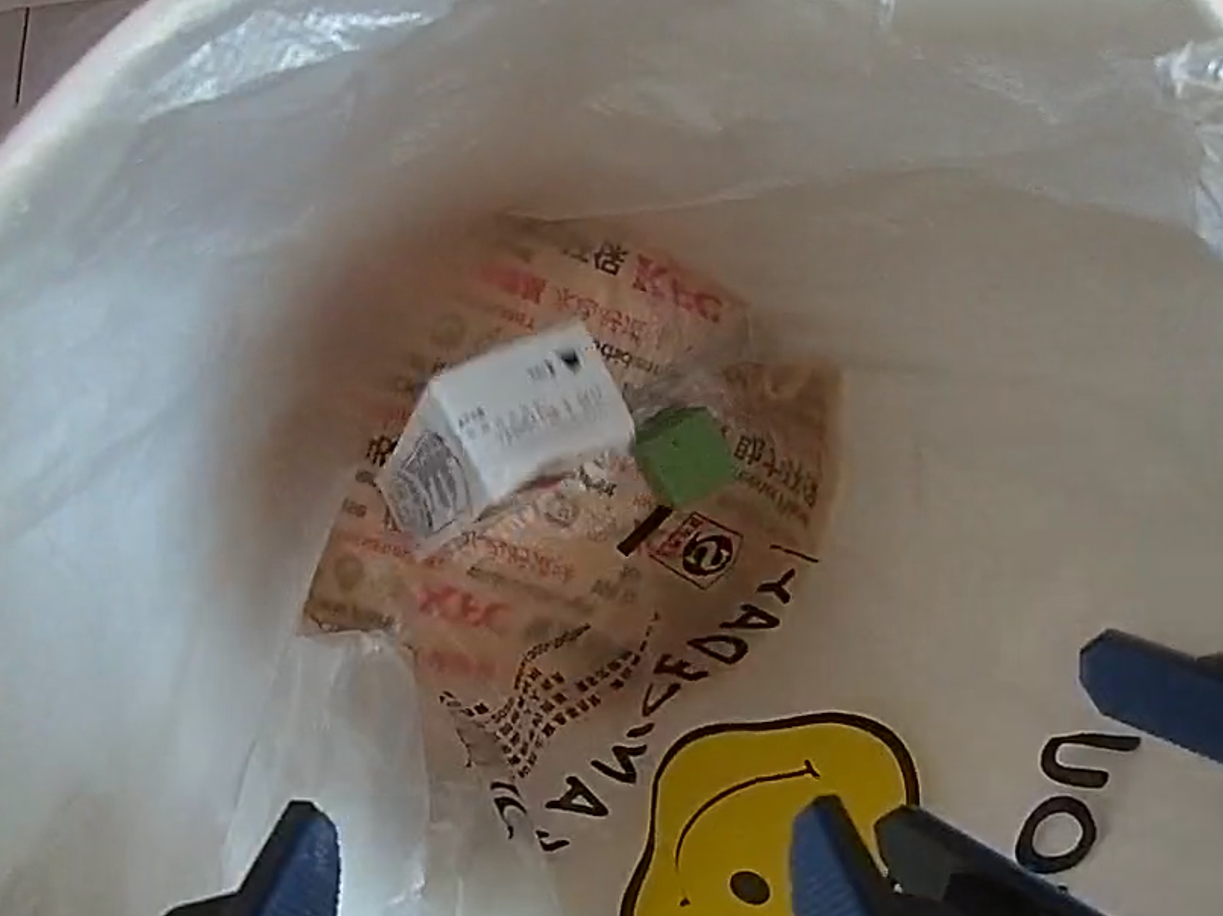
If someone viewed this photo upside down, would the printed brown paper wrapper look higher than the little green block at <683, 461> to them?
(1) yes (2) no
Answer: (1) yes
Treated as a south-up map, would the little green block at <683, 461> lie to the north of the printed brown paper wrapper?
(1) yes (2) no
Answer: (2) no
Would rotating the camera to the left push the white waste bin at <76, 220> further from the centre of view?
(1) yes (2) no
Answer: (2) no
